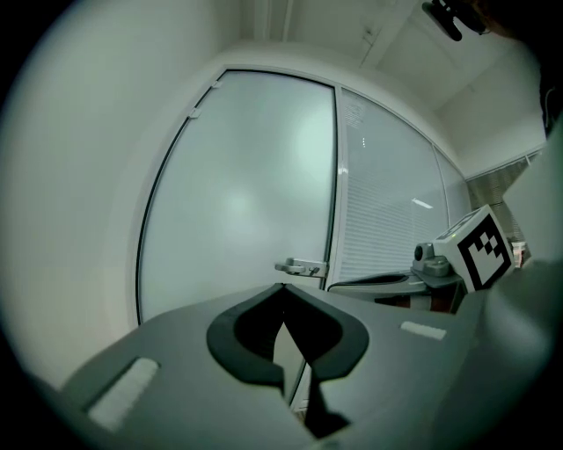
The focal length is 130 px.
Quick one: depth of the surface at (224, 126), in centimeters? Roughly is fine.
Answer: About 53 cm from the camera.
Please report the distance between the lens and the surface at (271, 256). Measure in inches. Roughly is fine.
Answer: It's roughly 19 in from the lens.
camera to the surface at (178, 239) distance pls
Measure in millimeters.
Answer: Close to 441 mm.
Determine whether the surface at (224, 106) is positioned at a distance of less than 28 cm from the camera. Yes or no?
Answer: No
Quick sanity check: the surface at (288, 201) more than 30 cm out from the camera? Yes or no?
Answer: Yes
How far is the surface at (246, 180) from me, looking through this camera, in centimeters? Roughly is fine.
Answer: About 50 cm.
